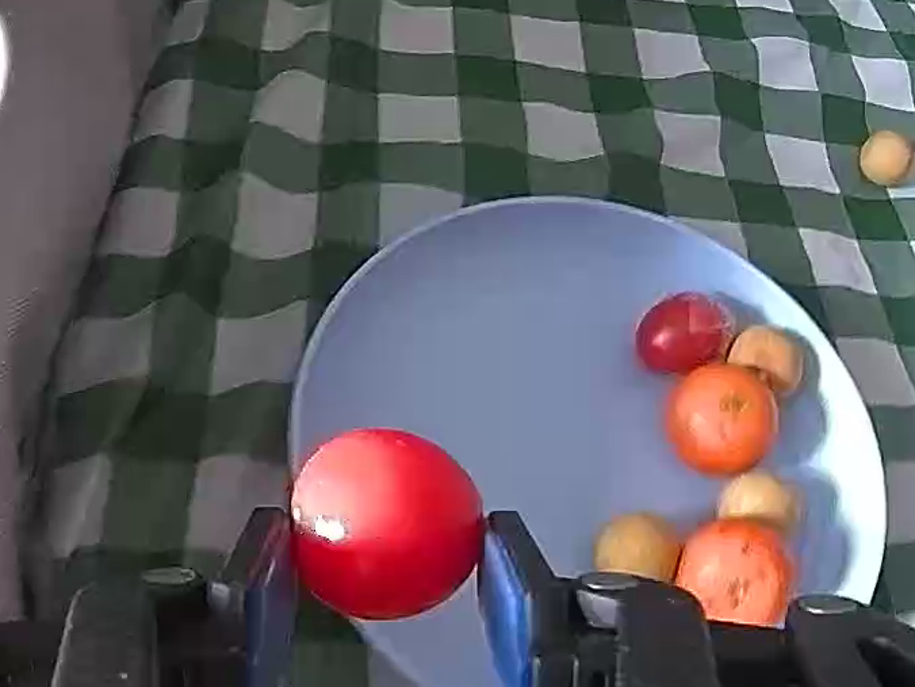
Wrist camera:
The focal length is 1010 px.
Is the red round fruit at (x=386, y=514) thinner than 4cm across?
yes
vertically in the picture, does the light blue plate at (x=483, y=336) go down or up to reach the red round fruit at (x=386, y=514)?
down
With respect to the light blue plate at (x=483, y=336), where is the red round fruit at (x=386, y=514) in depth from the camera: closer or farther?
closer
